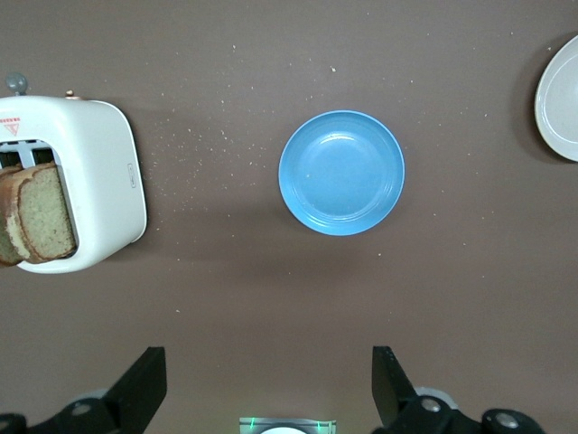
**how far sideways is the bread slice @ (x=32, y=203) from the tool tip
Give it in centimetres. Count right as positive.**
-27.4

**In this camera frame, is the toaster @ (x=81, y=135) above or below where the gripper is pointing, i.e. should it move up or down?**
up

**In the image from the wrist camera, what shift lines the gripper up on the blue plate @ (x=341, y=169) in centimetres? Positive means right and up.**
9.0, 11.0

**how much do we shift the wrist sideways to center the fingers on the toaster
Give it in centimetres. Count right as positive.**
-25.0

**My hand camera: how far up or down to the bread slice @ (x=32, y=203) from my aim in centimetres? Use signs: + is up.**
6.2

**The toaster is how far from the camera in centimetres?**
42.8

